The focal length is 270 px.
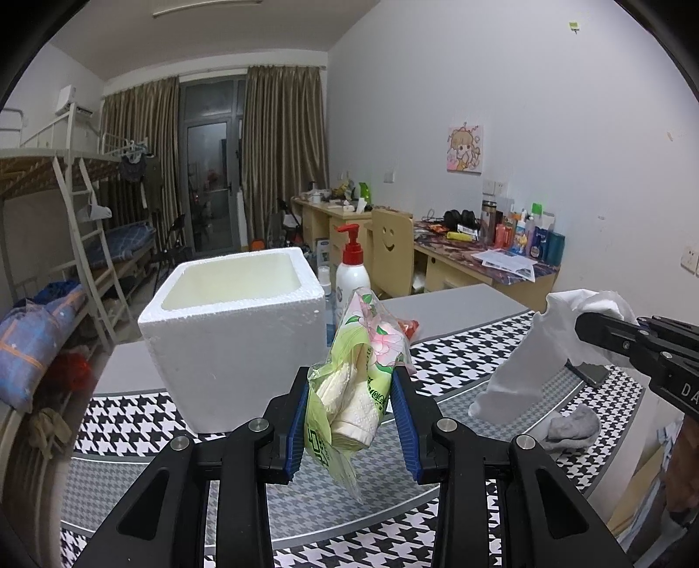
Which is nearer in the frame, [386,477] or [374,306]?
[374,306]

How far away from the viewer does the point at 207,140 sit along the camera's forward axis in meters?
2.80

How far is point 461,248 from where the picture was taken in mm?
1050

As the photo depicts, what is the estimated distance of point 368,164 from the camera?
2445 millimetres

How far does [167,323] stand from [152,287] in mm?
3080

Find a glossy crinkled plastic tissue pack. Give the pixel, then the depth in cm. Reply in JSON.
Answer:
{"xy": [363, 371], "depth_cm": 10.4}

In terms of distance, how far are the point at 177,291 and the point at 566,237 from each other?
137.0 cm

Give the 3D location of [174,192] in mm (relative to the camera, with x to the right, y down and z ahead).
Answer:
(-2343, -1482, 2773)

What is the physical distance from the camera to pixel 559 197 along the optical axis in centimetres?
88.4

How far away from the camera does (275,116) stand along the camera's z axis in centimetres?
288.9

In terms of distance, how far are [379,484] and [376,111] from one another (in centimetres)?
273.8

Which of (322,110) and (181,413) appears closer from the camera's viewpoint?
(181,413)

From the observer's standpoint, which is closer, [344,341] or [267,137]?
[344,341]

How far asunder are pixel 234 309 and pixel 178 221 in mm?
2671

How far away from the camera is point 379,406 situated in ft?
0.33

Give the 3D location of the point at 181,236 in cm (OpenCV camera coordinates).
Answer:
(-227.0, -90.3, 298.7)

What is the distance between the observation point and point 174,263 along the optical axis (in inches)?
102.52

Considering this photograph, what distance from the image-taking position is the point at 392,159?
6.784 ft

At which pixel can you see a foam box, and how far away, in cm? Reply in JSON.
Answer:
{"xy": [232, 323], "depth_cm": 21.1}
